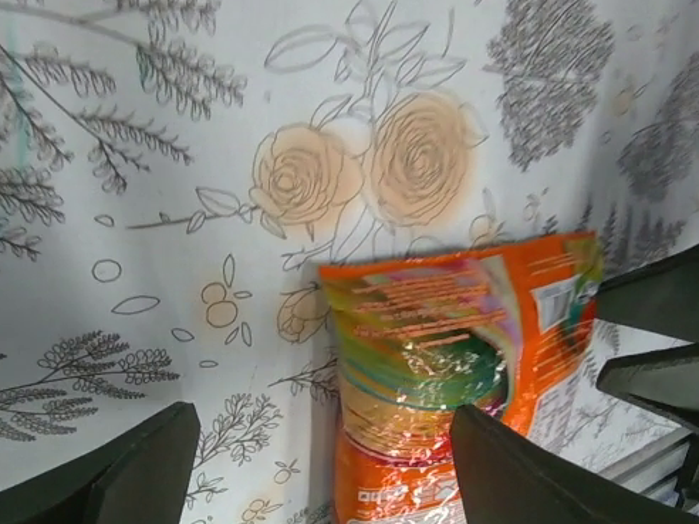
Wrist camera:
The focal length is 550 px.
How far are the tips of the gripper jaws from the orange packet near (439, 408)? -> I'd put it at 4.1 centimeters.
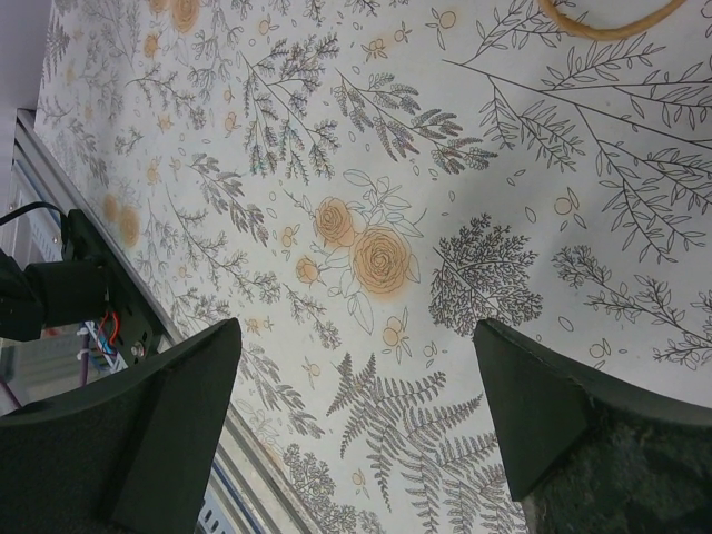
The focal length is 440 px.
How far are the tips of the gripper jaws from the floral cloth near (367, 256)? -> I'd put it at 10.9 centimeters.
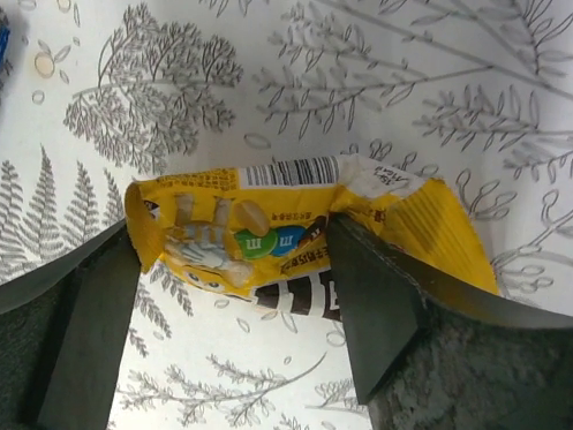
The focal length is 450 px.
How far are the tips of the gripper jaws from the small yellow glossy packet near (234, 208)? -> I'd put it at 2.3 centimeters.
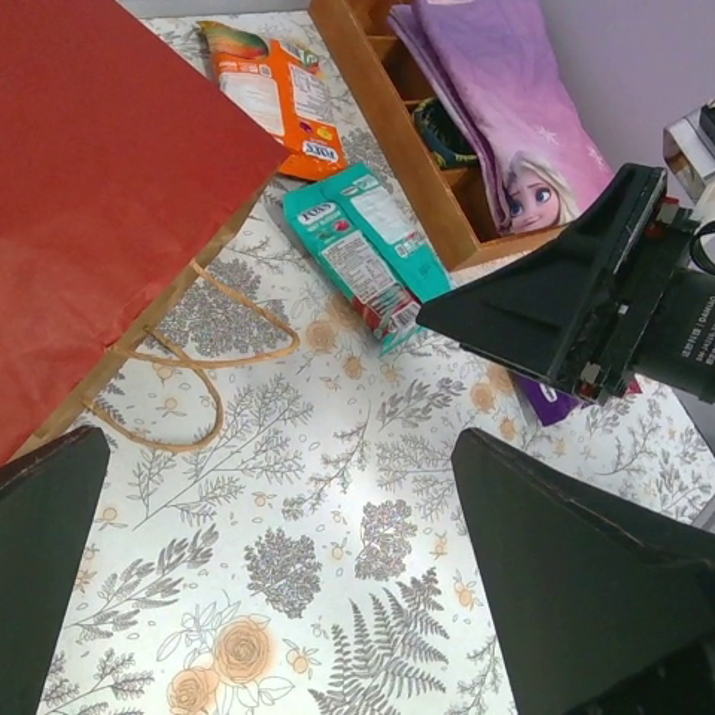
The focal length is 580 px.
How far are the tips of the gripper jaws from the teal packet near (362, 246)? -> I'd put it at 40.3 centimeters.
